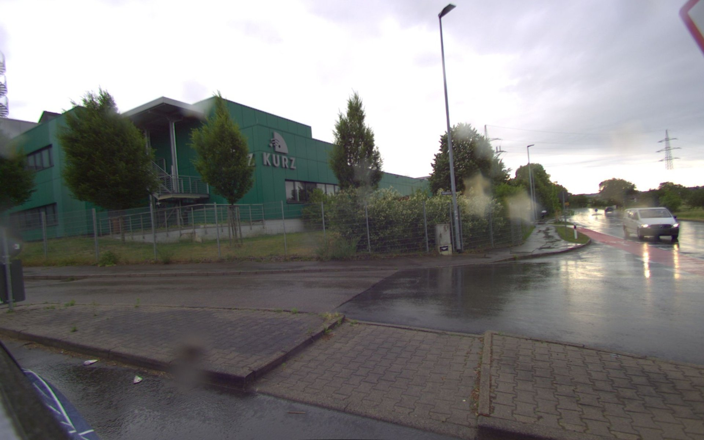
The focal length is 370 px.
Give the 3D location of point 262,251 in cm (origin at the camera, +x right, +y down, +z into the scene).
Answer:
(-351, 133, 1535)

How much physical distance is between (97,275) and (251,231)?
9.49 metres

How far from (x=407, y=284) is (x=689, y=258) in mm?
9652

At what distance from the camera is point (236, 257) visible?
14178 mm

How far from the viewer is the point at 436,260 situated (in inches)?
535

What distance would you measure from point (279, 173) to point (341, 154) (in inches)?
284

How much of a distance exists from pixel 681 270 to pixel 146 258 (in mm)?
17571

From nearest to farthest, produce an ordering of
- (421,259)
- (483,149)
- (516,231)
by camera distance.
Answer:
(421,259), (516,231), (483,149)

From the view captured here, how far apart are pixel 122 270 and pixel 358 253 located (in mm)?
8546

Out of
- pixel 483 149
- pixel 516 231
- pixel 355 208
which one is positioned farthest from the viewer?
pixel 483 149

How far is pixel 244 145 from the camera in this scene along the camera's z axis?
15.8 metres

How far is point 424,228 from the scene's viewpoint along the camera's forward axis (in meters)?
16.0

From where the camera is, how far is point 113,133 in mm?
16818

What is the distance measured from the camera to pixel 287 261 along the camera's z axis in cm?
1360

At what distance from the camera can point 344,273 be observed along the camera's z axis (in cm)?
1140

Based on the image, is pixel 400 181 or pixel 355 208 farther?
pixel 400 181

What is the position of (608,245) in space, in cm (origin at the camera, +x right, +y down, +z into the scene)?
(1300, 130, 1813)

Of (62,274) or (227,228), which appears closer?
(62,274)

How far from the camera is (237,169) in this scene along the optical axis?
15.4 meters

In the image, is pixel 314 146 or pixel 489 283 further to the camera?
pixel 314 146

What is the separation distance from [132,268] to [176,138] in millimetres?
14657

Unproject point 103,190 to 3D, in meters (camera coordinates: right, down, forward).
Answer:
(-11.13, -1.26, 16.77)

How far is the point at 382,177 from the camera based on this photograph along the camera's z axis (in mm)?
17776
